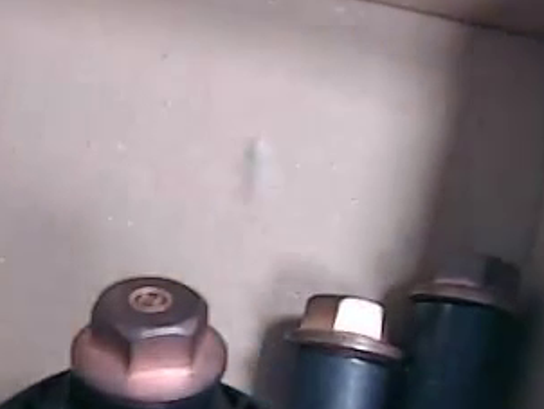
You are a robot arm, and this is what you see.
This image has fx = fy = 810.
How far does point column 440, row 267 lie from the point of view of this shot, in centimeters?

About 16.6 centimeters

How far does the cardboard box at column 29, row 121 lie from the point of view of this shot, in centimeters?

About 17.4 centimeters

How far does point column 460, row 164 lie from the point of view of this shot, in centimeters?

About 17.3 centimeters

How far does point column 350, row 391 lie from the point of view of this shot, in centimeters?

About 14.0 centimeters

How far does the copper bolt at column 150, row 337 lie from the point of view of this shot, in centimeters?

About 11.0 centimeters

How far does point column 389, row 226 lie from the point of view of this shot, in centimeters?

About 16.8 centimeters

